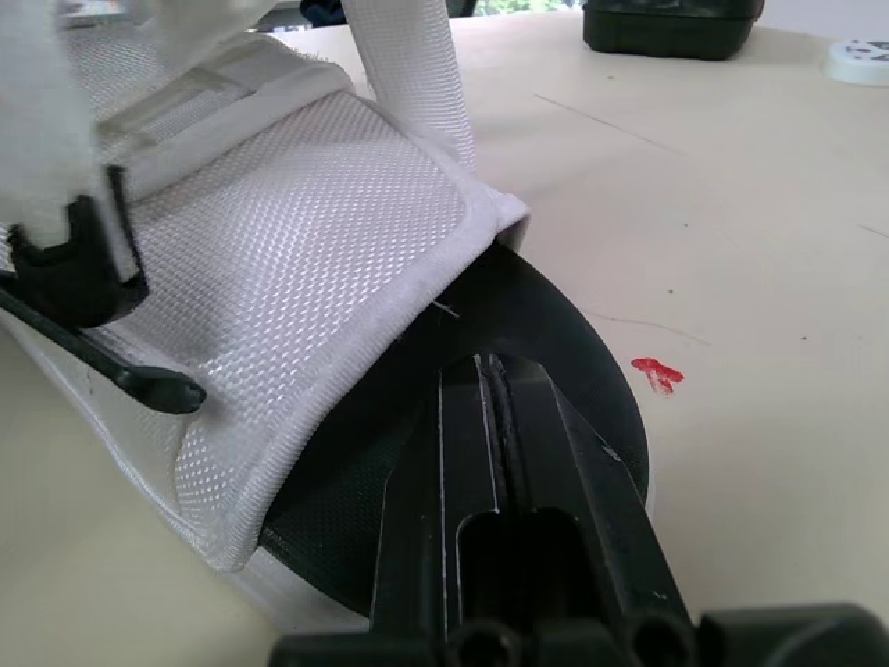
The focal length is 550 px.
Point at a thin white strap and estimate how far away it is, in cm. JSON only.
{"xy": [403, 35], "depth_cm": 13.6}
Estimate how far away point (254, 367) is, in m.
0.08
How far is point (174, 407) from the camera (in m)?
0.08
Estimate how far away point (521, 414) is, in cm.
7.1
